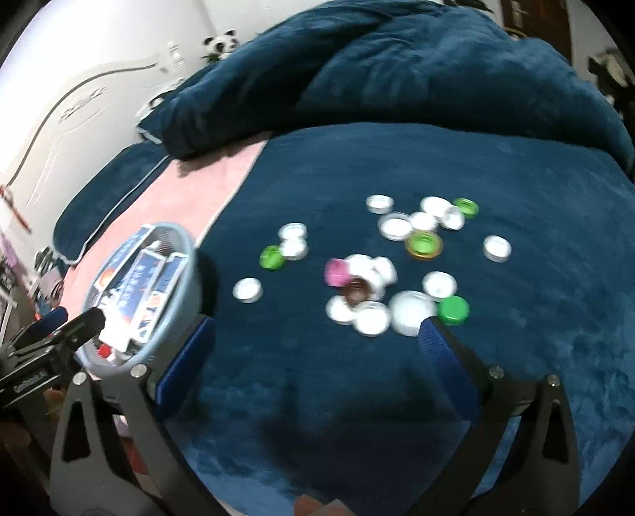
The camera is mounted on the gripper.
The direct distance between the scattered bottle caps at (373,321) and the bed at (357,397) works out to 6.9 cm.
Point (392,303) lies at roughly 20.3 cm from the camera.
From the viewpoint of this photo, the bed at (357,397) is 18.3 cm away.
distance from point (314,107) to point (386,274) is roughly 45.6 cm
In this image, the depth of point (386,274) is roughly 22.3 cm.
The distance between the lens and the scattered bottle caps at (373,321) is 20.2 cm.
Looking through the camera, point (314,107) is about 49.3 cm away.
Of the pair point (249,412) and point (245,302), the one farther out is point (245,302).
